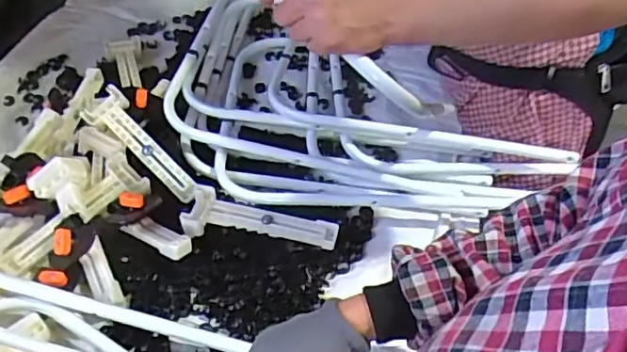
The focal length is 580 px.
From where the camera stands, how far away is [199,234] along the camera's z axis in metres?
0.745

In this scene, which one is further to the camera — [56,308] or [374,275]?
[374,275]

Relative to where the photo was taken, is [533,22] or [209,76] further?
[209,76]

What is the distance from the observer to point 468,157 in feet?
2.839

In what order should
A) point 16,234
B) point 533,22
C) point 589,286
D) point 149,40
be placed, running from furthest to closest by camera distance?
1. point 149,40
2. point 16,234
3. point 533,22
4. point 589,286

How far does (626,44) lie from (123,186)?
27.28 inches

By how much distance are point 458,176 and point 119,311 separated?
0.491 meters

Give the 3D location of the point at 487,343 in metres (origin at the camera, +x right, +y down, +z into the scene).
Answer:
(0.077, 0.074, 0.255)

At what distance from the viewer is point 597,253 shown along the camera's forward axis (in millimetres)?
237

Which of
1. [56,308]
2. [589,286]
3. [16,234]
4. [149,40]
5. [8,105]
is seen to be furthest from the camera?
[149,40]

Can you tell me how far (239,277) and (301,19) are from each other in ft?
1.133

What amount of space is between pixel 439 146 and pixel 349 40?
1.239 feet

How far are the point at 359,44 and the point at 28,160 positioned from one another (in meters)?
0.481

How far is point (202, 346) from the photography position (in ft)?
2.170

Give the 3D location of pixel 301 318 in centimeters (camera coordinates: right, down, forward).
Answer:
(-1.0, 12.1, 48.8)

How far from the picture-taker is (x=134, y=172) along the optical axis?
0.775 metres

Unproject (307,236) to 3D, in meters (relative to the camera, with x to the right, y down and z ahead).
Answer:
(-0.008, 0.077, 0.733)

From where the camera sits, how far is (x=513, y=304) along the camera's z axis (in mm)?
258

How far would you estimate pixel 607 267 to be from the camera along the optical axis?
0.723 feet

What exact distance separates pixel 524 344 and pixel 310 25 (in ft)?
1.202

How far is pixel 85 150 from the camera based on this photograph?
0.805 meters

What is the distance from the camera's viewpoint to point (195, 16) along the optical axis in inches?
44.65
